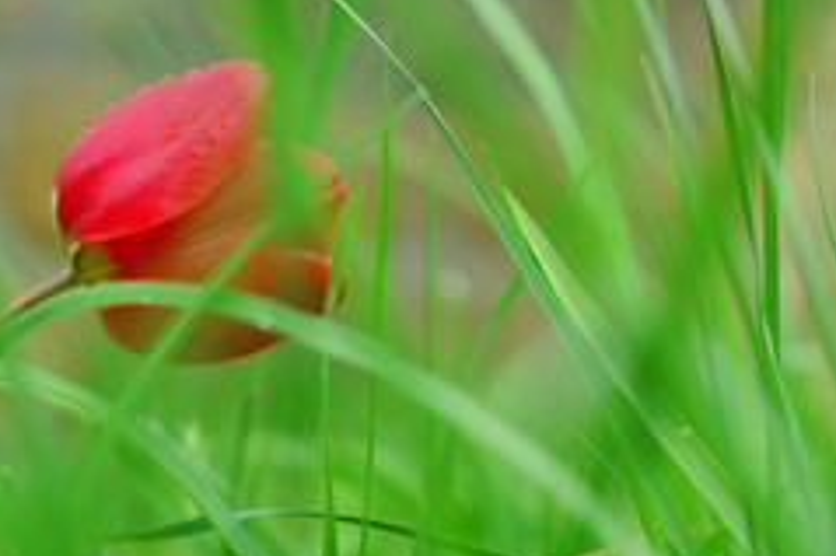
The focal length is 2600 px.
1. Range to the tulip petal seen at (236, 222)? Answer in m.
0.484 meters
2. how far away is the red tulip flower from the camera in this shot
Answer in m.
0.485 meters
3. distance from the red tulip flower seen at (197, 208) to the tulip petal seen at (236, 222)? Answer in m.
0.008 meters
